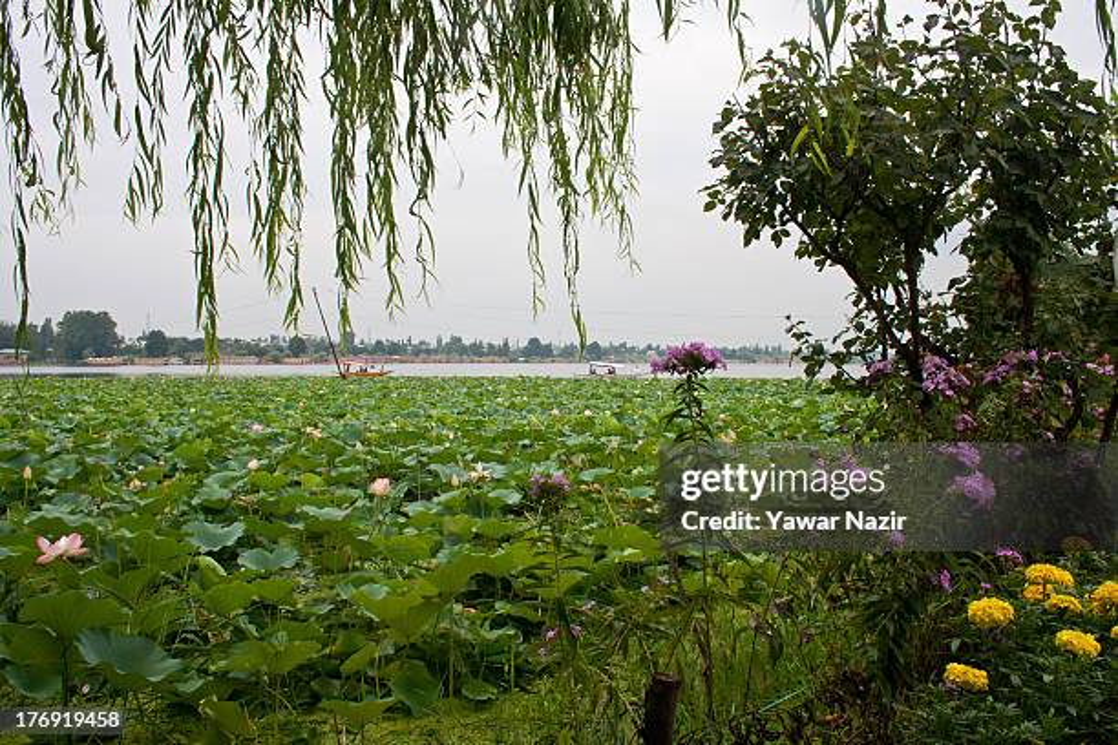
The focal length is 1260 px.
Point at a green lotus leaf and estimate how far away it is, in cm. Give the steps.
Position in the image: (126, 654)
Edge pixels: (77, 640), (181, 669)
Apparent size = sqrt((181 - 77)^2 + (669 - 640)^2) = 108 px
Physical size: about 40.0 cm
Depth = focal length * physical size / apparent size = 1260 * 40.0 / 108 = 466.7 cm
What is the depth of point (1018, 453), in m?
6.220
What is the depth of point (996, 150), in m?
6.217
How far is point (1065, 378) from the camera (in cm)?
651.6
